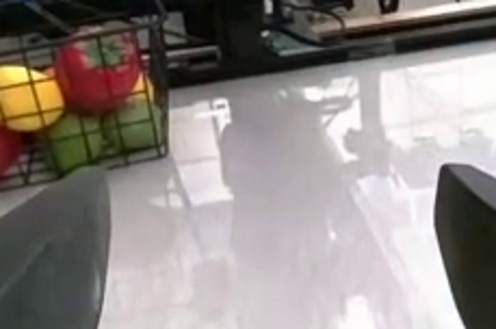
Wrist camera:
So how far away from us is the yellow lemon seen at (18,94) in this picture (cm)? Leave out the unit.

59.4

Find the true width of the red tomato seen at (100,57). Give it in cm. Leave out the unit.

7.1

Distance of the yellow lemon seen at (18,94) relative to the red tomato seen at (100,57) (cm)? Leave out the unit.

7.6

